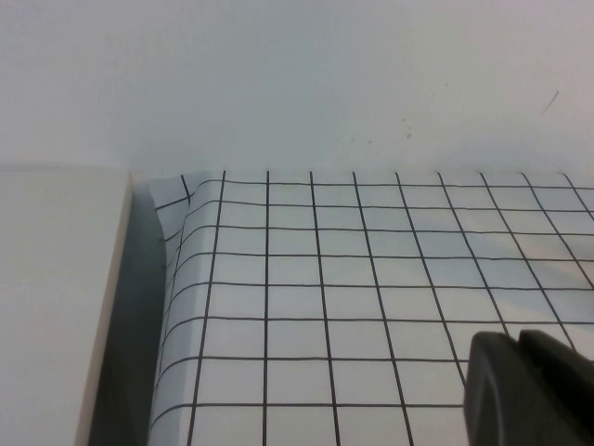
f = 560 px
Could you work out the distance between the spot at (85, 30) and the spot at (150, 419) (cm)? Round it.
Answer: Estimated: 38 cm.
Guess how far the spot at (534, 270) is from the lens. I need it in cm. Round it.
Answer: I'd estimate 54 cm.
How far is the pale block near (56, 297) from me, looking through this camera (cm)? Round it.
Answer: 49 cm from the camera.
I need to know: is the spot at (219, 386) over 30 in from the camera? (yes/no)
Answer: no
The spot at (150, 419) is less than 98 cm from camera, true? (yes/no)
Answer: yes
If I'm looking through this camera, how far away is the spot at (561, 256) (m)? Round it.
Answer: It's about 0.56 m away.
